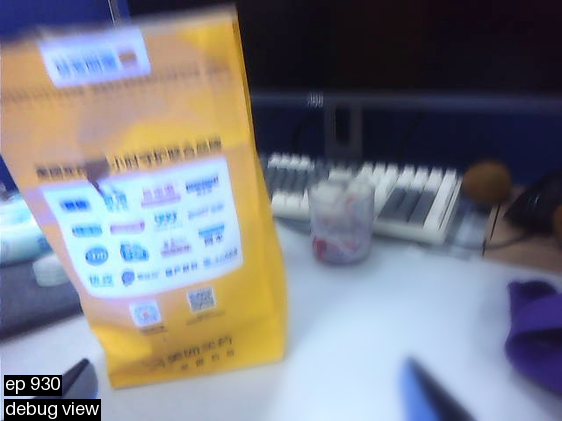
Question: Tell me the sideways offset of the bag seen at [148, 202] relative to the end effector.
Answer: I'd say 8.4cm left.

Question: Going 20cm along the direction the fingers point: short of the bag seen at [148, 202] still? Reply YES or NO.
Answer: NO

